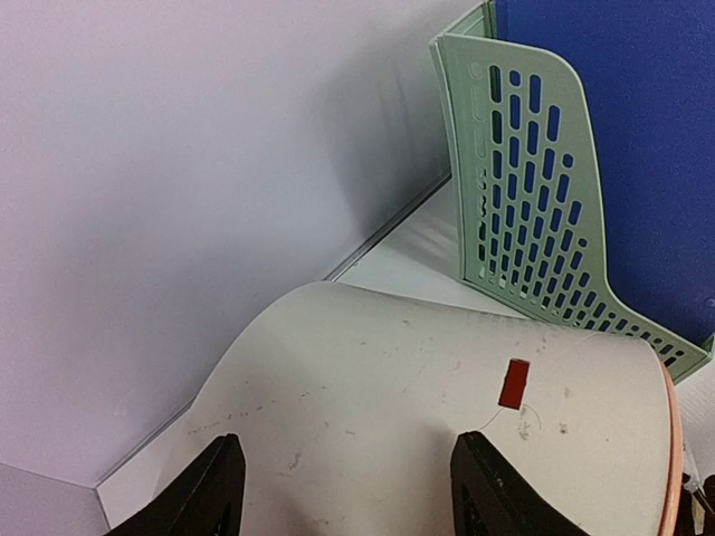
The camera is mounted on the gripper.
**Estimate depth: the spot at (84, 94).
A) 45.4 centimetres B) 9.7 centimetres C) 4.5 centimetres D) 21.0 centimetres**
D)

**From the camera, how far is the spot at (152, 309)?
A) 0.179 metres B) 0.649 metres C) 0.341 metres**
C)

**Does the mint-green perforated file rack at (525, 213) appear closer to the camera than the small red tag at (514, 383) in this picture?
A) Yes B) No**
B)

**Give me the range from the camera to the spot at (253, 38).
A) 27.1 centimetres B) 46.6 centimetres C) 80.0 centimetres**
A)

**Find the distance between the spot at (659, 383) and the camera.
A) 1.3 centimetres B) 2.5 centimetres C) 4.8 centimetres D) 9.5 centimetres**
D)

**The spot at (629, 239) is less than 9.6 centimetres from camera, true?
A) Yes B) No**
B)

